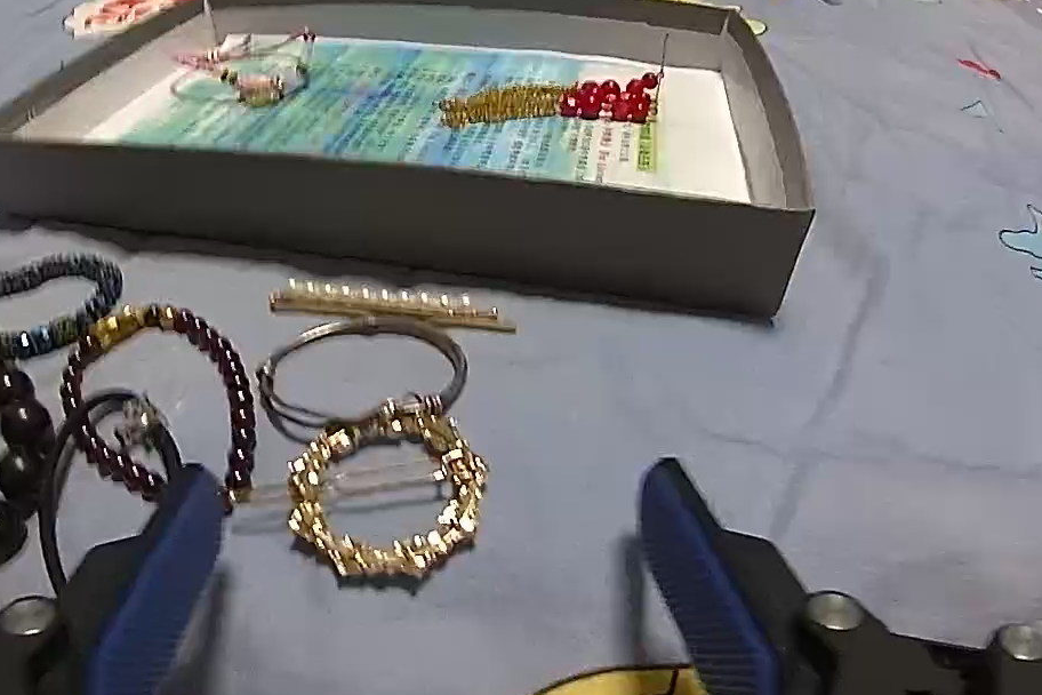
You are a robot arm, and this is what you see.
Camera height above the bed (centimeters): 12.7
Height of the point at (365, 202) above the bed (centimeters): 2.1
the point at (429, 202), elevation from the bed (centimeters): 2.4
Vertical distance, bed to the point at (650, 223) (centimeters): 2.7
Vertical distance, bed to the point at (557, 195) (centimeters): 3.2
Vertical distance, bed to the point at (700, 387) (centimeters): 0.0
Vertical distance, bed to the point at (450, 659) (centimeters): 0.0
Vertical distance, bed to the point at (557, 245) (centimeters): 1.6
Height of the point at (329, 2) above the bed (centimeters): 1.9
